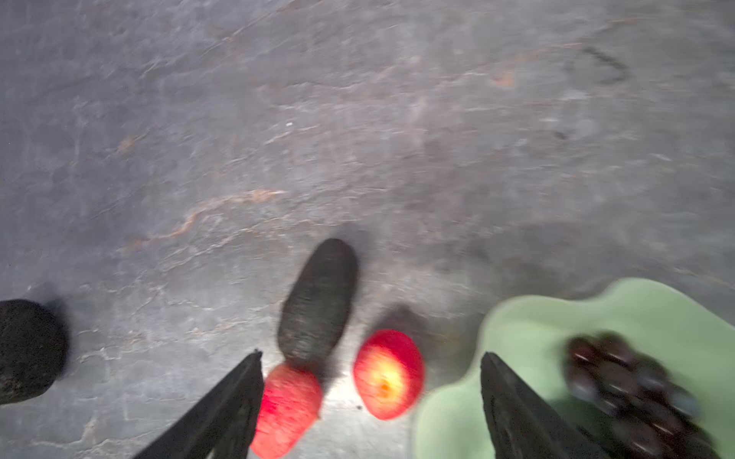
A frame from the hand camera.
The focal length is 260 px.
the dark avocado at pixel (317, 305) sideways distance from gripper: 0.035 metres left.
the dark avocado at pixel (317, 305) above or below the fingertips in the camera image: Above.
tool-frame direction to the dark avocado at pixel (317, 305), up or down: Down.
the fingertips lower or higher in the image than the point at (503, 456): Higher.
